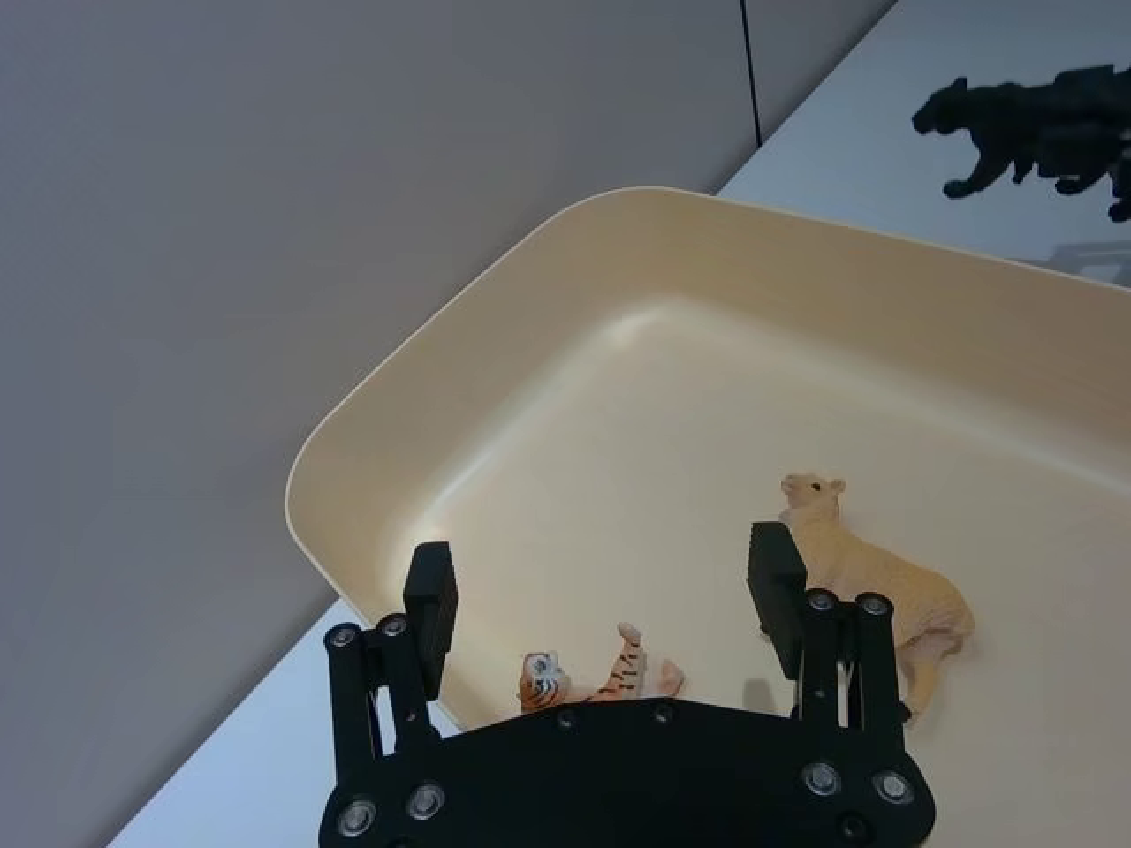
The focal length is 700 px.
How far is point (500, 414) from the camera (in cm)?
37.5
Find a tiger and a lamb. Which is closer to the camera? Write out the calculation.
Tiger: at (624, 675), depth ≈ 27.6 cm
Lamb: at (882, 578), depth ≈ 24.6 cm
Compare the depths: 24.6 < 27.6
Closer: lamb
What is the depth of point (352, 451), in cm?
31.7
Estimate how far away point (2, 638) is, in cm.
24.1
